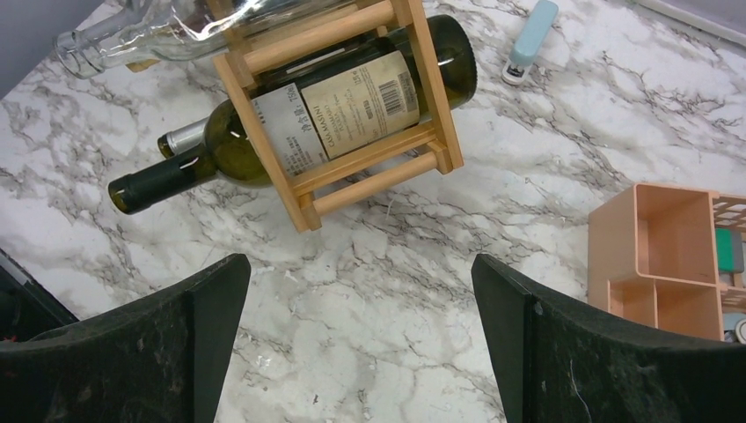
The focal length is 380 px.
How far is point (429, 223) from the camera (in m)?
0.43
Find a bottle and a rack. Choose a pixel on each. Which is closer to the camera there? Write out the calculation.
Bottle: at (348, 100), depth: about 27.2 cm
Rack: at (257, 55), depth: about 22.6 cm
Compare the depths: 22.6 < 27.2
Closer to the camera: rack
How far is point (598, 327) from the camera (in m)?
0.07
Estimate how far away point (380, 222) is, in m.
0.43
